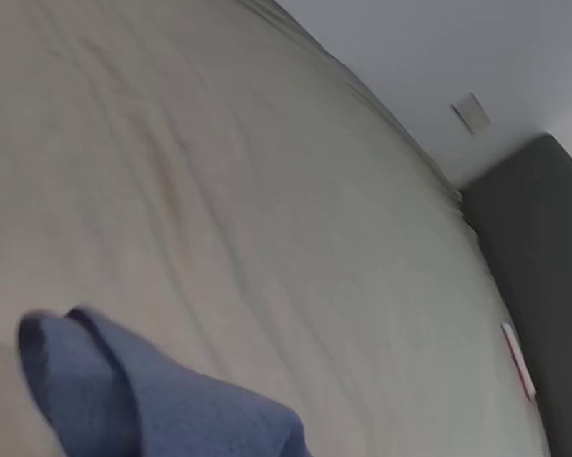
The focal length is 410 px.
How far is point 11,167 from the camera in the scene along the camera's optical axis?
0.18m

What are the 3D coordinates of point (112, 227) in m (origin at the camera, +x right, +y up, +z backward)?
(-0.093, 0.003, -0.207)

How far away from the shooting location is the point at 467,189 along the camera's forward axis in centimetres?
163.6

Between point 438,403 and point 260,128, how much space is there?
357 millimetres

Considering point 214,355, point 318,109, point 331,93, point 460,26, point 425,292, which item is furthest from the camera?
point 460,26

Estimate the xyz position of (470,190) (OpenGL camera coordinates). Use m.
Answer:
(0.769, 0.183, -1.622)

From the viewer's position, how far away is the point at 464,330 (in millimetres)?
644

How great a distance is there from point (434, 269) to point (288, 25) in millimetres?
743

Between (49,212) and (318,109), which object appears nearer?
(49,212)

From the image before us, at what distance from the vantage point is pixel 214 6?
0.67 m

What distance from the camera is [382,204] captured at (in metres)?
0.63

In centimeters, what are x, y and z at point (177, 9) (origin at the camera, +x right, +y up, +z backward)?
(-13.1, 31.6, -51.9)

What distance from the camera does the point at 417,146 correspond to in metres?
1.48

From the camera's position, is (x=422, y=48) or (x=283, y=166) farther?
(x=422, y=48)

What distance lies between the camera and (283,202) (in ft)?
1.23

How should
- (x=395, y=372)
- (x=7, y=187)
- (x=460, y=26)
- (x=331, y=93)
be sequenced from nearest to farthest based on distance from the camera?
(x=7, y=187) → (x=395, y=372) → (x=331, y=93) → (x=460, y=26)

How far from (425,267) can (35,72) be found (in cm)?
58.6

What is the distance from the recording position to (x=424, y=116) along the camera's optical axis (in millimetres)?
1471

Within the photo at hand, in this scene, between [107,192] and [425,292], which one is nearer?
[107,192]

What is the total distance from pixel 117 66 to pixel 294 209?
0.662 ft

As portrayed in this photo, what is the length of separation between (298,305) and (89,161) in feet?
0.58

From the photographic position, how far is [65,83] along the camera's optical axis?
250 millimetres

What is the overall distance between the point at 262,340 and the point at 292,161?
0.815 feet
